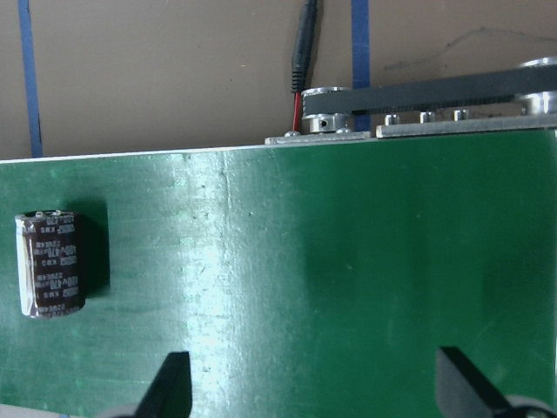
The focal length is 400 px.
Is the separation between the capacitor and the tool tip below 10 inches? Return a boolean.
True
